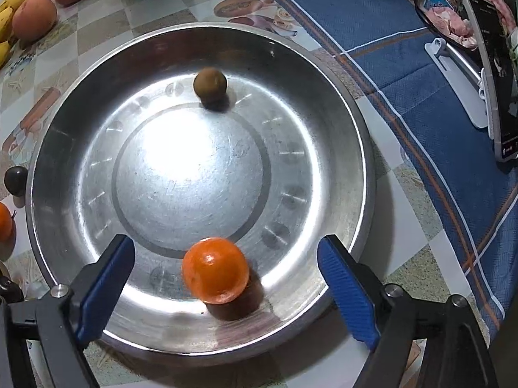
Question: Which one is more distant from the lens: the steel bowl at (x=271, y=169) or the orange at (x=214, y=265)?
Answer: The steel bowl.

Question: Determine the physical width of the small brown fruit at (x=209, y=83). Give it in cm.
Answer: Approximately 2.5 cm.

Question: How far away from the viewer does the small brown fruit at (x=209, y=83) sit? Give it in cm.
Answer: Approximately 17.6 cm.

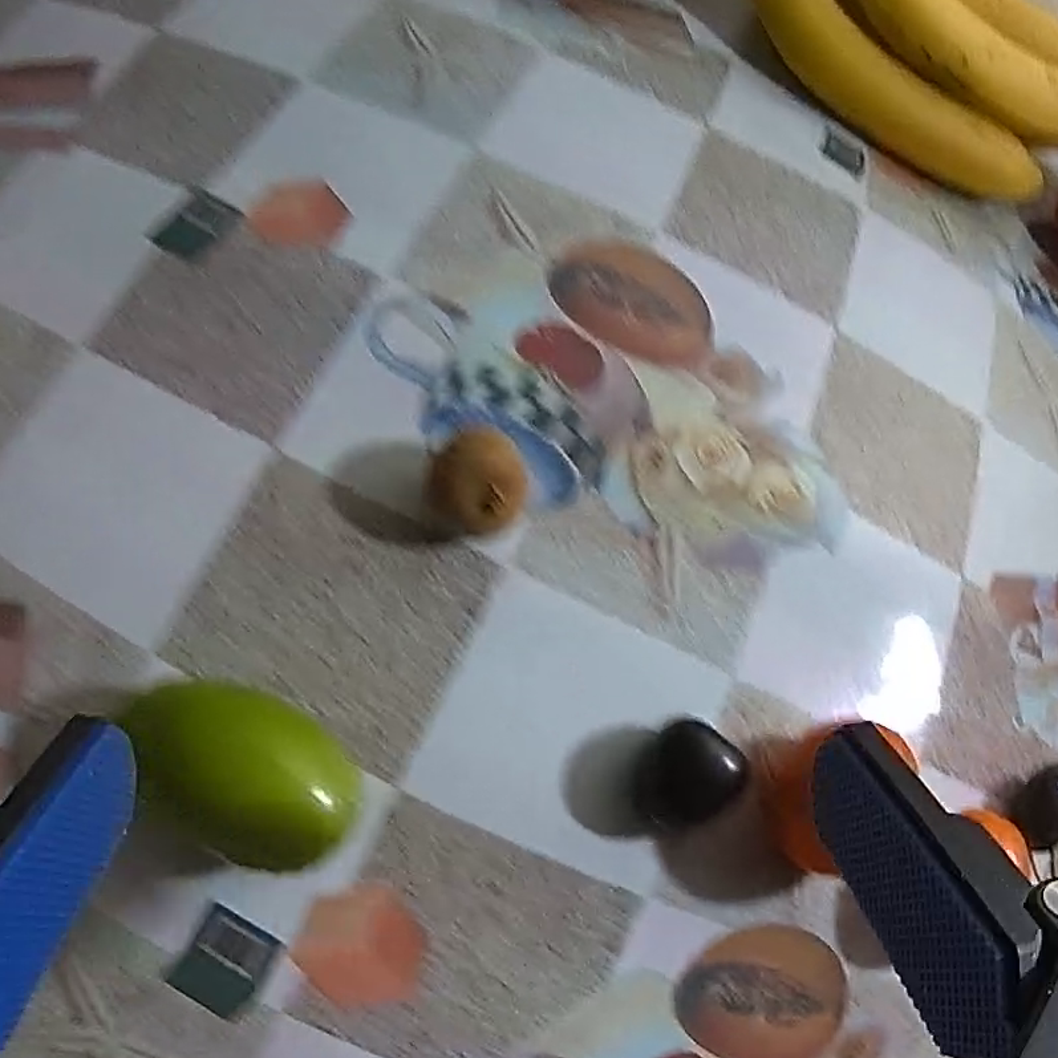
Question: Which one is more distant from the lens: the green fruit at (x=240, y=767) or the small brown fruit at (x=477, y=474)?
Answer: The small brown fruit.

